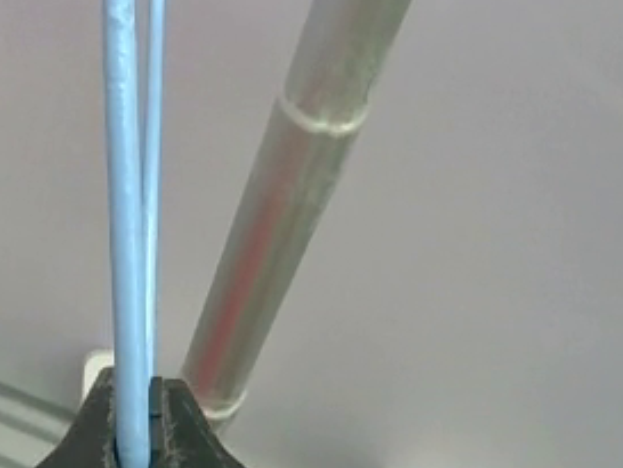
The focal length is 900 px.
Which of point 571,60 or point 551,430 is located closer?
point 571,60

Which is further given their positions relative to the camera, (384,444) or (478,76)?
(384,444)

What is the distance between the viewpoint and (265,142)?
0.742ft

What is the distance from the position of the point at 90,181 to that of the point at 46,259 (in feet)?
0.252

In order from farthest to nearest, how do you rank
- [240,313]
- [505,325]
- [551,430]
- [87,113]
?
[551,430], [505,325], [87,113], [240,313]

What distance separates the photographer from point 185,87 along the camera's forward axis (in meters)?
0.438

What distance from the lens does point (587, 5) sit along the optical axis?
0.378 m

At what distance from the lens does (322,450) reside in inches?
23.93

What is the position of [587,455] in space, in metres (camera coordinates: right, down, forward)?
(0.162, 0.133, 0.560)

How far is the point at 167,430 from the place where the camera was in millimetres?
113

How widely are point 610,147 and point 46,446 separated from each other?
380 mm

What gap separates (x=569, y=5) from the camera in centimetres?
37.9

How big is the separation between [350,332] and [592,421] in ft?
0.483

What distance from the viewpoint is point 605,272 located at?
1.525 ft

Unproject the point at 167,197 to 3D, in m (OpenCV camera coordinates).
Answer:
(-0.079, -0.020, 0.486)

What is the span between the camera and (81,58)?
43.7 cm

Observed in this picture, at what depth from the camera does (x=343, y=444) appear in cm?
59.9

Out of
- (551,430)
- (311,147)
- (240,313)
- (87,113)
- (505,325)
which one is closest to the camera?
(311,147)

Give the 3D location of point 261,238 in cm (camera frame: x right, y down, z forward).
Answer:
(-1.4, 0.1, 23.9)

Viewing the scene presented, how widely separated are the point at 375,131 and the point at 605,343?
174mm

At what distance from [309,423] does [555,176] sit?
24.5cm

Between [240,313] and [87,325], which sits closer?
[240,313]

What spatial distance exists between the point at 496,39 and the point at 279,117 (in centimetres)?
20.1
